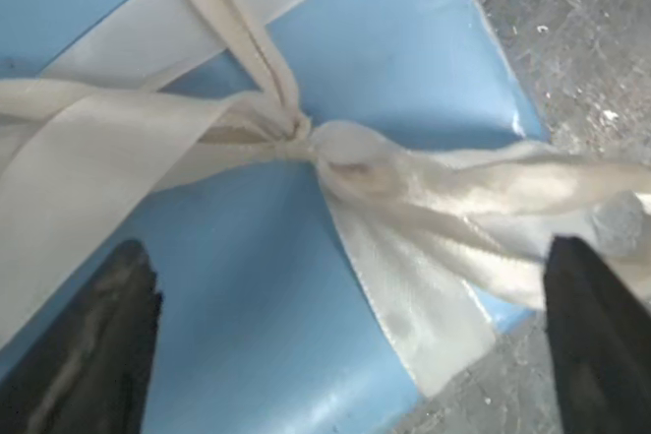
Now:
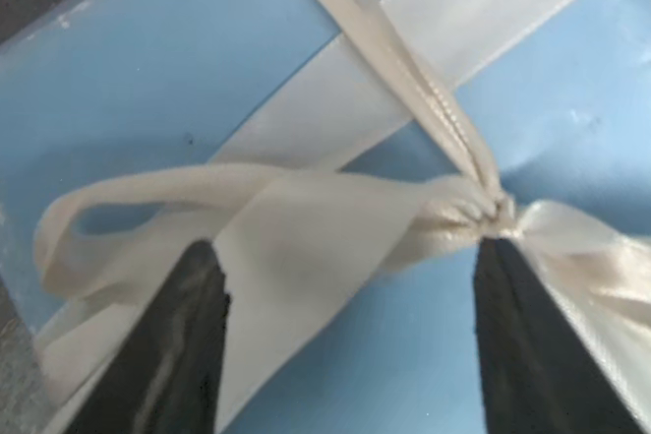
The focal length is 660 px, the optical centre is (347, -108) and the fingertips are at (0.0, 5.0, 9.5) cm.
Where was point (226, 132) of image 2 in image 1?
[48, 57]
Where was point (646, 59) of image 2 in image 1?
[435, 5]
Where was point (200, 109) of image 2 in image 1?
[22, 36]
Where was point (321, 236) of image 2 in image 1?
[121, 145]
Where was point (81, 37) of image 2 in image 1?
out of view
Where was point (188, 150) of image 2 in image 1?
[7, 71]
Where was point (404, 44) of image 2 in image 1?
out of view
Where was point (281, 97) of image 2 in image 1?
[105, 27]
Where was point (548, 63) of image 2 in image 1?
[351, 5]
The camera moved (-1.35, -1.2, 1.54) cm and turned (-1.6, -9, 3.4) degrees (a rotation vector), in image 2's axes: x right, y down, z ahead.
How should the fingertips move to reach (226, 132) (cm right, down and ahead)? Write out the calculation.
In image 1: (48, 57)
Lens distortion: small
With the camera's turn undone = (48, 57) rotated by (1.6, 9, -3.4) degrees = (176, 43)
Parallax in y = 43 - 132 = -89 px
Pixels from centre = 43 - (-108) = 151 px
Depth = (focal length * move down - pixels from centre * move ahead) / parallax = (660 * (-1.2) - 151 * 1.54) / (-89) = (-792 - 232.54) / (-89) = -1024.54 / (-89) = 11.5 cm
Right of the camera ~ -2.1 cm
Down from the camera ~ 3.9 cm
Offset = (right, down, depth) - fingertips = (-2.1, 3.9, 11.5) - (0.0, 5.0, 9.5) = (-2.1, -1.1, 2.0) cm
Between the fingers? no
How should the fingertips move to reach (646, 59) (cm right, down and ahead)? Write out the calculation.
In image 1: (435, 5)
Lens distortion: small
With the camera's turn undone = (435, 5) rotated by (1.6, 9, -3.4) degrees = (549, -19)
Parallax in x = 549 - 646 = -97 px
Pixels from centre = 549 - 347 = 202 px
Depth = (focal length * move right - pixels from centre * move ahead) / parallax = (660 * (-1.35) - 202 * 1.54) / (-97) = (-891 - 311.08) / (-97) = -1202.08 / (-97) = 12.4 cm
Right of the camera ~ 5.6 cm
Down from the camera ~ 2.9 cm
Offset = (right, down, depth) - fingertips = (5.6, 2.9, 12.4) - (0.0, 5.0, 9.5) = (5.6, -2.1, 2.9) cm
Between the fingers? no
